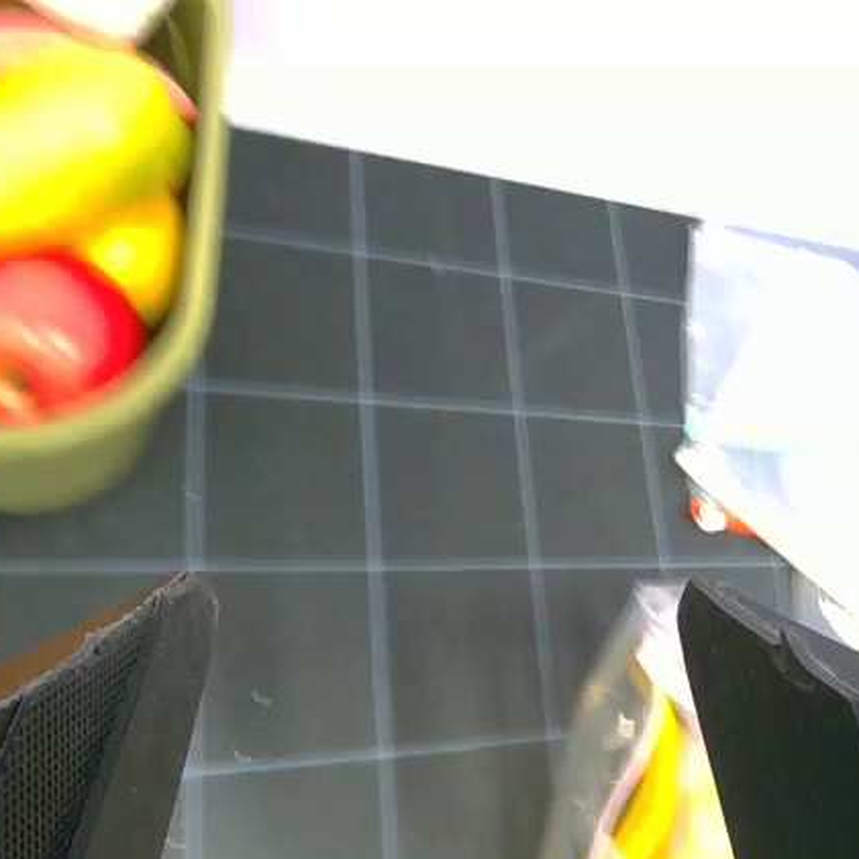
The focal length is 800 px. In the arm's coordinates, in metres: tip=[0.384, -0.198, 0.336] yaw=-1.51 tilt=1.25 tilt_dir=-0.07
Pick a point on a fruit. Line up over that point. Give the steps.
Fruit: at (76, 133)
Spot straight below the gripper: (223, 718)
Offset right in the image ≈ -0.095 m
Offset up in the image ≈ 0.187 m
Image right, in the arm's axes = (cos(yaw), sin(yaw)) = (cos(-1.51), sin(-1.51)) = (0.061, -0.998)
Image up, in the arm's axes = (-sin(yaw), cos(yaw)) = (0.998, 0.061)
Move = offset right · image right + offset up · image up = -0.095 · (0.061, -0.998) + 0.187 · (0.998, 0.061) = (0.181, 0.106) m
Target = tip + move = (0.384, -0.198) + (0.181, 0.106) = (0.565, -0.092) m
Distance to move = √(0.181² + 0.106²) = 0.210 m
Lined up already (within 0.02 m)? 0.210 ≥ 0.02, so no
